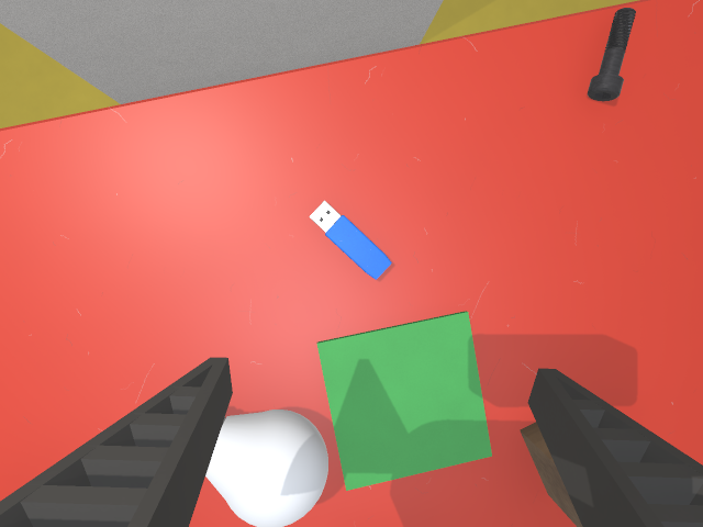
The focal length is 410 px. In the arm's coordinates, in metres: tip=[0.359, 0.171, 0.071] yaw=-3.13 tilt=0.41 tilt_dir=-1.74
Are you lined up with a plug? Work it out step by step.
Plug: pixel (350, 240)
Spot straight below the gripper: (346, 303)
Offset right in the image ~ 0.000 m
Offset up in the image ~ 0.035 m
Image right, in the arm's axes = (cos(yaw), sin(yaw)) = (cos(-3.13), sin(-3.13)) = (-1.000, -0.012)
Image up, in the arm's axes = (-sin(yaw), cos(yaw)) = (0.012, -1.000)
Move = offset right * image right + offset up * image up = 0.000 * (-1.000, -0.012) + 0.035 * (0.012, -1.000) = (0.000, -0.035) m
New position = tip + move = (0.359, 0.171) + (0.000, -0.035) = (0.359, 0.136) m
Distance to move = sqrt(0.000**2 + (-0.035)**2) = 0.035 m
Lined up (within 0.02 m)? 0.035 >= 0.02, so no
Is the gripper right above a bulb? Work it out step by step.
Bulb: pixel (269, 467)
Spot straight below the gripper: (346, 303)
Offset right in the image ~ -0.034 m
Offset up in the image ~ -0.064 m
Image right, in the arm's axes = (cos(yaw), sin(yaw)) = (cos(-3.13), sin(-3.13)) = (-1.000, -0.012)
Image up, in the arm's axes = (-sin(yaw), cos(yaw)) = (0.012, -1.000)
Move = offset right * image right + offset up * image up = -0.034 * (-1.000, -0.012) + (-0.064) * (0.012, -1.000) = (0.033, 0.064) m
New position = tip + move = (0.359, 0.171) + (0.033, 0.064) = (0.392, 0.235) m
Distance to move = sqrt(0.033**2 + 0.064**2) = 0.072 m
Lined up (within 0.02 m)? 0.072 >= 0.02, so no
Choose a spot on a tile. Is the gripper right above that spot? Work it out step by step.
Tile: pixel (405, 399)
Spot straight below the gripper: (346, 303)
Offset right in the image ~ 0.035 m
Offset up in the image ~ -0.052 m
Image right, in the arm's axes = (cos(yaw), sin(yaw)) = (cos(-3.13), sin(-3.13)) = (-1.000, -0.012)
Image up, in the arm's axes = (-sin(yaw), cos(yaw)) = (0.012, -1.000)
Move = offset right * image right + offset up * image up = 0.035 * (-1.000, -0.012) + (-0.052) * (0.012, -1.000) = (-0.036, 0.052) m
New position = tip + move = (0.359, 0.171) + (-0.036, 0.052) = (0.323, 0.223) m
Distance to move = sqrt((-0.036)**2 + 0.052**2) = 0.063 m
Lined up (within 0.02 m)? 0.063 >= 0.02, so no
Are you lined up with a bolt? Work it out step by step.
Bolt: pixel (613, 58)
Spot straight below the gripper: (346, 303)
Offset right in the image ~ 0.136 m
Offset up in the image ~ 0.135 m
Image right, in the arm's axes = (cos(yaw), sin(yaw)) = (cos(-3.13), sin(-3.13)) = (-1.000, -0.012)
Image up, in the arm's axes = (-sin(yaw), cos(yaw)) = (0.012, -1.000)
Move = offset right * image right + offset up * image up = 0.136 * (-1.000, -0.012) + 0.135 * (0.012, -1.000) = (-0.134, -0.137) m
New position = tip + move = (0.359, 0.171) + (-0.134, -0.137) = (0.225, 0.034) m
Distance to move = sqrt((-0.134)**2 + (-0.137)**2) = 0.192 m
Lined up (within 0.02 m)? 0.192 >= 0.02, so no
